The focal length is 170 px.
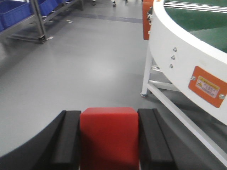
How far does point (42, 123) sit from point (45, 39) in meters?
1.43

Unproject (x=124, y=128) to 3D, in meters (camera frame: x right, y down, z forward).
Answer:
(0.009, 0.028, 0.098)

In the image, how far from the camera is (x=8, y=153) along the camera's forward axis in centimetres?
6.9

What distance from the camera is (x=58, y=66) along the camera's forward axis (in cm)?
196.9

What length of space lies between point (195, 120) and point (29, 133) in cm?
128.8

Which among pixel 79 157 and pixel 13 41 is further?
pixel 13 41

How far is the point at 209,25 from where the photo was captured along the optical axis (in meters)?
0.86

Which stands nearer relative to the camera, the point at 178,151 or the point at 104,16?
the point at 178,151

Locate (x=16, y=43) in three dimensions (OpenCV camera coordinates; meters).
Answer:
(-1.287, -0.479, 2.434)

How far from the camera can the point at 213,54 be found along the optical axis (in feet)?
1.97

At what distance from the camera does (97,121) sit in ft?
0.32

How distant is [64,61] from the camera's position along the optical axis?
2.05 meters

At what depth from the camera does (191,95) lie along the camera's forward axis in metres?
0.74

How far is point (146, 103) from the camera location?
152.6 cm

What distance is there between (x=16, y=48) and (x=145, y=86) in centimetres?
179.4

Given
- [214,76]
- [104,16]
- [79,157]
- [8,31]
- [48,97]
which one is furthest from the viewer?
[104,16]

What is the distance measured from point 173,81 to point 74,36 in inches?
80.15
